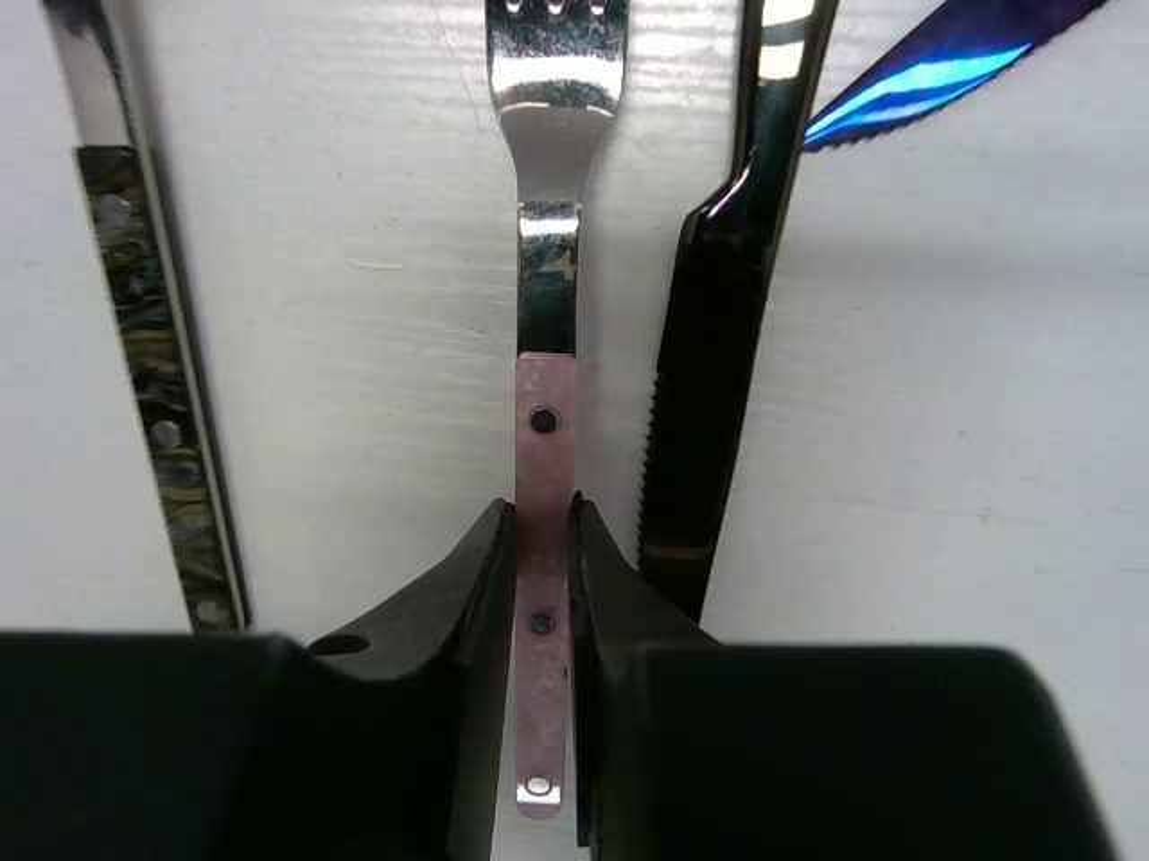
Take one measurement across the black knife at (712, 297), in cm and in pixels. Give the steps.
Actual span ≈ 1.9 cm
Opposite edges: (670, 288), (763, 309)
Apparent span = √((763 − 670)² + (309 − 288)²) = 95 px
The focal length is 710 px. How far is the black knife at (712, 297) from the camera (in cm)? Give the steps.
Distance = focal length × actual span ÷ apparent span = 710 × 1.9 ÷ 95 = 14.2 cm
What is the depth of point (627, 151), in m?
0.13
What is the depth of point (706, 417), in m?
0.15
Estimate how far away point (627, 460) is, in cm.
15.4
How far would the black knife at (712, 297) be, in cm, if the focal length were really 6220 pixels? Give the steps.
Distance = focal length × actual span ÷ apparent span = 6220 × 1.9 ÷ 95 = 124.4 cm
